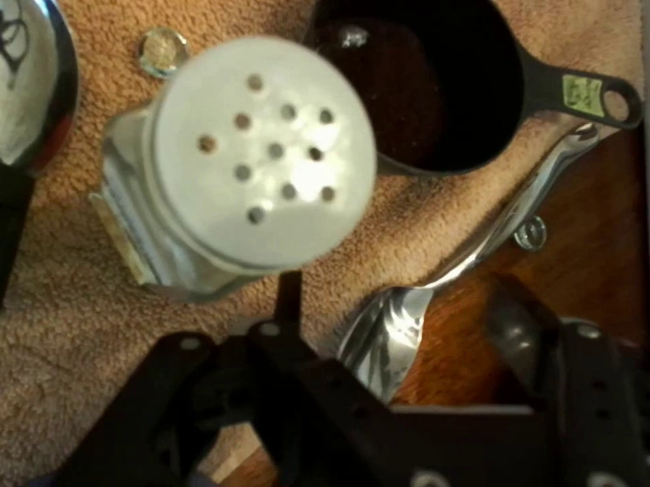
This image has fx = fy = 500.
what is distance of the white holed lid located at x=265, y=152 to the camera
Answer:
Somewhere near 8 cm.
Which one is closer to the lens, pixel x=567, y=33 or the black measuring cup located at x=418, y=81, in this image?
Answer:
The black measuring cup located at x=418, y=81 is nearer.
what's the real distance the white holed lid located at x=265, y=152 to the black measuring cup located at x=418, y=81
Answer:
Estimated: 16 cm.
I want to know how far the silver spoon located at x=391, y=331 is from the camera.
Answer:
20 cm, roughly.
What depth would a depth sensor at the camera report for pixel x=422, y=110?
Answer:
Depth: 22 cm.
